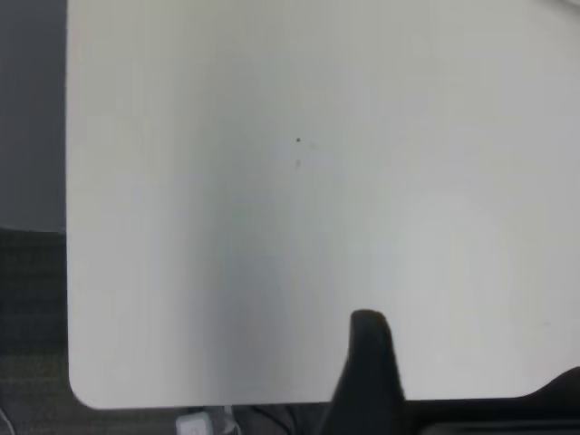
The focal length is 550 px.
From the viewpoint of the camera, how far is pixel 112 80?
0.524 m

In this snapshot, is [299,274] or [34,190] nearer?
[299,274]

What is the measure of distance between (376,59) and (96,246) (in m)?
0.307

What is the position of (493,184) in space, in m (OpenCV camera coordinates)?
(0.173, -0.035, 0.490)

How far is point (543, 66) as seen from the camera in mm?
496

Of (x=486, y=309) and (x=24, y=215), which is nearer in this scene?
(x=486, y=309)

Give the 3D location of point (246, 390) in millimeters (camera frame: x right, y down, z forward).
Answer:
(-43, 147, 492)

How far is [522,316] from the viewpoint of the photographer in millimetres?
480

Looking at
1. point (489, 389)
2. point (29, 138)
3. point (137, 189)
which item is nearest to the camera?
point (489, 389)

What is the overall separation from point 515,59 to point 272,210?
0.255m

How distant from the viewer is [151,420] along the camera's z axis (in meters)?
1.390

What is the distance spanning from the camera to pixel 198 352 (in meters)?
0.498

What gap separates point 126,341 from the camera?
1.650 ft

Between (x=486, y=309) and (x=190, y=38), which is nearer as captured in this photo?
(x=486, y=309)

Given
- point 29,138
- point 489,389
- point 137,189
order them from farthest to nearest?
point 29,138 > point 137,189 > point 489,389

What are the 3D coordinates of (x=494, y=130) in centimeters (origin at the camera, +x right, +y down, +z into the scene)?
(17.5, -8.3, 49.4)

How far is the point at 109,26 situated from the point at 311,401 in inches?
15.47

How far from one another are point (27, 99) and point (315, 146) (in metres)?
0.560

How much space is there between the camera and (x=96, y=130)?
20.51 inches

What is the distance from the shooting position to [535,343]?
478mm

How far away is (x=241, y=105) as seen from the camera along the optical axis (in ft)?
1.683

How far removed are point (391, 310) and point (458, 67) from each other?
22.5 cm

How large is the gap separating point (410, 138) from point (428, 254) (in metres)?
0.105
